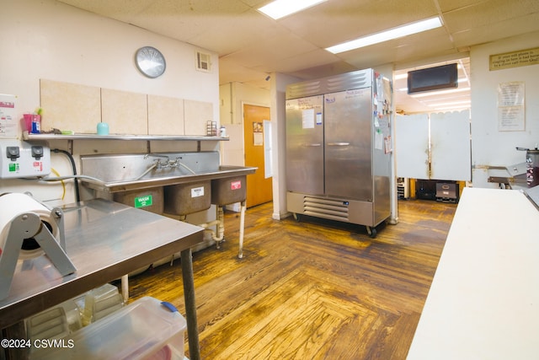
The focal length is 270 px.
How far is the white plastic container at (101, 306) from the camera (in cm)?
146.2
